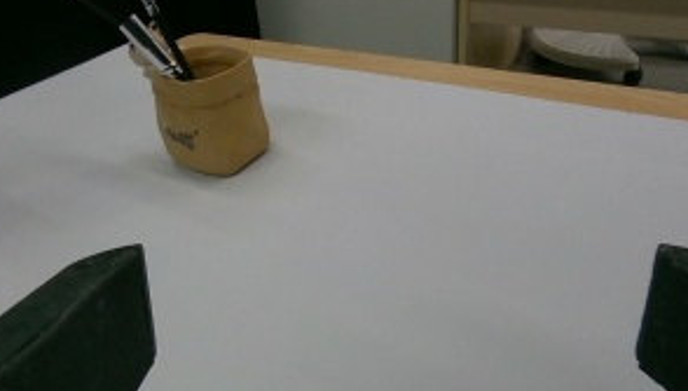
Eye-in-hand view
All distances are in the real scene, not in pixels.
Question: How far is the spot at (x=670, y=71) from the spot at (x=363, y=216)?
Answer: 1966 mm

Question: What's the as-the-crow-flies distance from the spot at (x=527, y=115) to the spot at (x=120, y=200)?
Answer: 323 mm

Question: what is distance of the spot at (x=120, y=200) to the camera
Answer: 376 mm

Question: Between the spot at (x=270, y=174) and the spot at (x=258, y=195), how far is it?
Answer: 28 mm

